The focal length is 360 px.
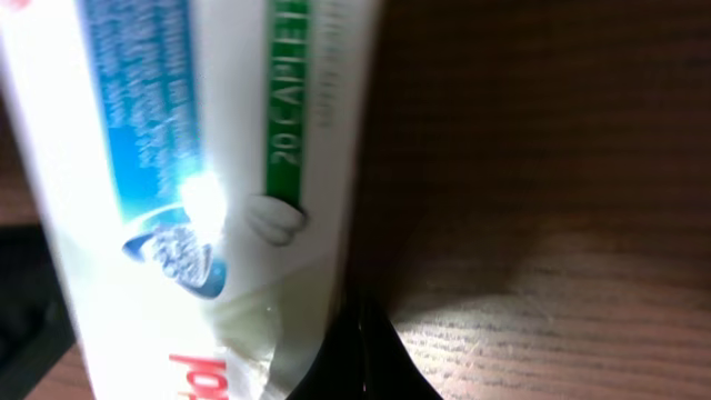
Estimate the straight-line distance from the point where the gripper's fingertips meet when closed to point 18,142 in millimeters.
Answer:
112

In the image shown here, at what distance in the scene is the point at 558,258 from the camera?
0.077 m

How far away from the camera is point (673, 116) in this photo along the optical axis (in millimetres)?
62

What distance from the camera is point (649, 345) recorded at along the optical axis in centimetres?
7.9

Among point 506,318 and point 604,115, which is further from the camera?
point 506,318

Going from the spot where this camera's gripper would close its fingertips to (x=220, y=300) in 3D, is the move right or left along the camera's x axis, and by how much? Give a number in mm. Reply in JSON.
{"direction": "left", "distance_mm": 25}

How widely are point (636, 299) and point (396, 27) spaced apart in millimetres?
75

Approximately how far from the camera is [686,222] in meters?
0.067

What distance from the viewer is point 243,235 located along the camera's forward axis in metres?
0.064

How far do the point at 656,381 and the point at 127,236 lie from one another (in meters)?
0.116

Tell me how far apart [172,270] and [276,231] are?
2.1 cm

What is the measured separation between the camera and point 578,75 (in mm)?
63

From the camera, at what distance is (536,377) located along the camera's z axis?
90 mm

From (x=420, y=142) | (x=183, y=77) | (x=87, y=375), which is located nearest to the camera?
(x=183, y=77)

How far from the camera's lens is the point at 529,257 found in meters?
0.078

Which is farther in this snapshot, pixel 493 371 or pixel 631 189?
pixel 493 371

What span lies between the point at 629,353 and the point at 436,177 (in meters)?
0.060

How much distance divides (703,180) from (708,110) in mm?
13

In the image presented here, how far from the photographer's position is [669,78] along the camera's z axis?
6.0cm

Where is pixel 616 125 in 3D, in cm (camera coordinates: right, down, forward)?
(4.8, -1.3, 6.4)

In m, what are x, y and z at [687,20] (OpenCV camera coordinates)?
(0.053, -0.028, 0.056)

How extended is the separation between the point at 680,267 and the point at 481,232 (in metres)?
0.038

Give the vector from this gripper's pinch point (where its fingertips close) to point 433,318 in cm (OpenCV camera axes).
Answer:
(2.1, -0.5, -0.4)

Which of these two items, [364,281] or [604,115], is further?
[364,281]

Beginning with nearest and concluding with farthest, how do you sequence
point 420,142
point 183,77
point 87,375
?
point 183,77
point 420,142
point 87,375

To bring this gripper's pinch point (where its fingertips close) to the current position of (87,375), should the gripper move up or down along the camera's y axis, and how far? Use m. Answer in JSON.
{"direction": "down", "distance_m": 0.038}

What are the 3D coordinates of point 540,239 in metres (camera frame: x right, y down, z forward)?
(0.040, 0.009, 0.076)
